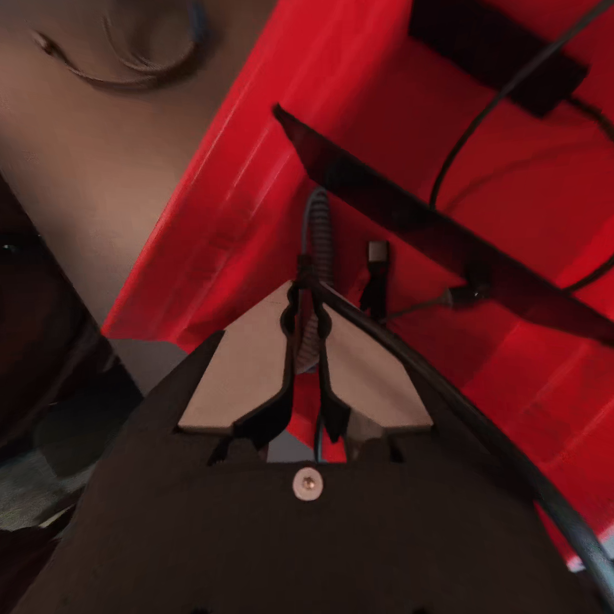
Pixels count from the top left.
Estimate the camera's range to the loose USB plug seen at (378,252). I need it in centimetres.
18.9 centimetres
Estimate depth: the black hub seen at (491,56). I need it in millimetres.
157 millimetres
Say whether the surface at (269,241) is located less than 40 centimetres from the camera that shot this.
Yes
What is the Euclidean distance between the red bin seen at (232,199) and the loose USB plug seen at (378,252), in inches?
4.2 inches
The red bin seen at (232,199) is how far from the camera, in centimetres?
13.7 centimetres
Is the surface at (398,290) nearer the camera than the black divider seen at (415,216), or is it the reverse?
The black divider seen at (415,216)
